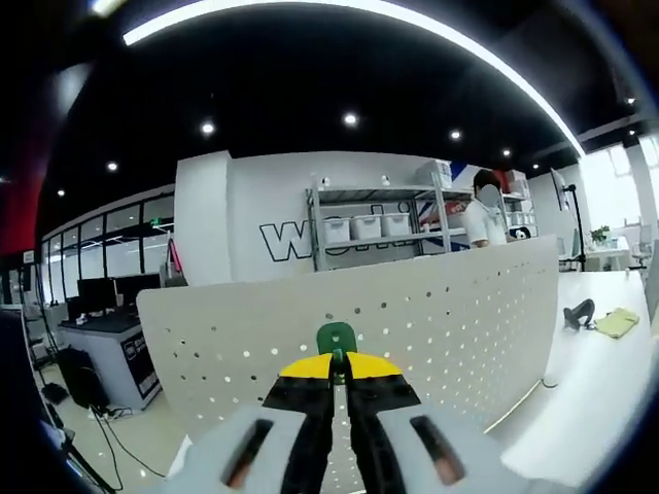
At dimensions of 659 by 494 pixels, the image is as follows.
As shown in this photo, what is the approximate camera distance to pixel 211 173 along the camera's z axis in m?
2.151

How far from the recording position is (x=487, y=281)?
226 mm

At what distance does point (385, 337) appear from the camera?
0.635 feet

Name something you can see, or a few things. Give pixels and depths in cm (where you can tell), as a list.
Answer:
- green hook (336, 340): 12.8 cm
- yellow-green cloth (617, 322)
- person (484, 211)
- white perforated mounting plate (412, 329): 20.0 cm

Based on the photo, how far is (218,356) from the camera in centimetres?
16.1

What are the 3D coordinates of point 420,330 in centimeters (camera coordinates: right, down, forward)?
(8.8, 8.1, 20.2)

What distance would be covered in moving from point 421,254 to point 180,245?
3093 mm

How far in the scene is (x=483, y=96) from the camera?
73.46 inches

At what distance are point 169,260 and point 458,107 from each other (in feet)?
13.639

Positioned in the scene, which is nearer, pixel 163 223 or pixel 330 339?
pixel 330 339

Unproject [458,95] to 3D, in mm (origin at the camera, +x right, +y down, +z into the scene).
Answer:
(1623, -2067, 1964)

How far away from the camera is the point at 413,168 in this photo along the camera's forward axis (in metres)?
3.069

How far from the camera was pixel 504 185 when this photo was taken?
3.539 meters

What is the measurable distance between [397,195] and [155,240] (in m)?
3.597

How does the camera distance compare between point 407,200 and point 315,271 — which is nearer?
point 315,271

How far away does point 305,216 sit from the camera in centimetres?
264.9

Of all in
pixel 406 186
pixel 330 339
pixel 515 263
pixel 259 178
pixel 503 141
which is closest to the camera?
pixel 330 339

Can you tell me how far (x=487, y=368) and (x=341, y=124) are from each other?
3011 mm
